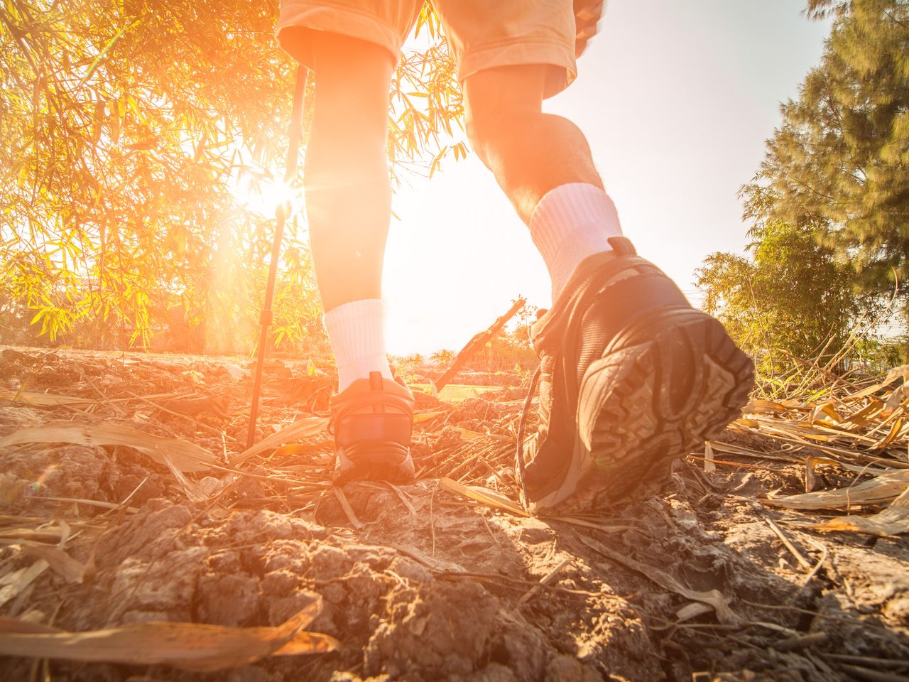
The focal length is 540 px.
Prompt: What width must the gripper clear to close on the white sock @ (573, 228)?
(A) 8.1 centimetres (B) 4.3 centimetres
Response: A

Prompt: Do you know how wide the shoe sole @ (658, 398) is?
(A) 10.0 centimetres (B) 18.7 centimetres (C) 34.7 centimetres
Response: A

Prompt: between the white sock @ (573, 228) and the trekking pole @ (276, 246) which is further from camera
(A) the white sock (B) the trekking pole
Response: B

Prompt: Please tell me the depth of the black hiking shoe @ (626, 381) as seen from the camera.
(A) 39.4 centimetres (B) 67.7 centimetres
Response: A

